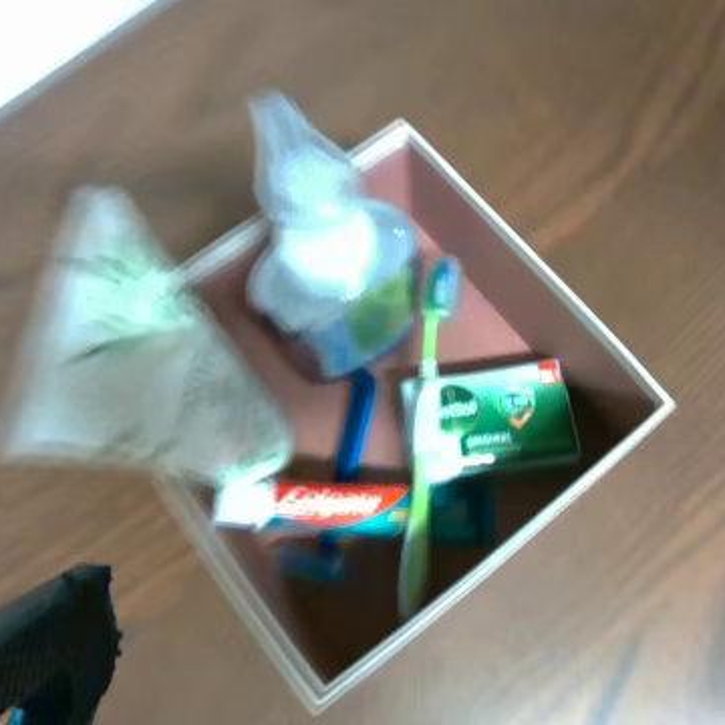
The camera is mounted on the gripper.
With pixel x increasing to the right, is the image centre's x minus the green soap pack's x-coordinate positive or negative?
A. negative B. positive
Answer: A
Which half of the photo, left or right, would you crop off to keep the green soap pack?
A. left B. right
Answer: A
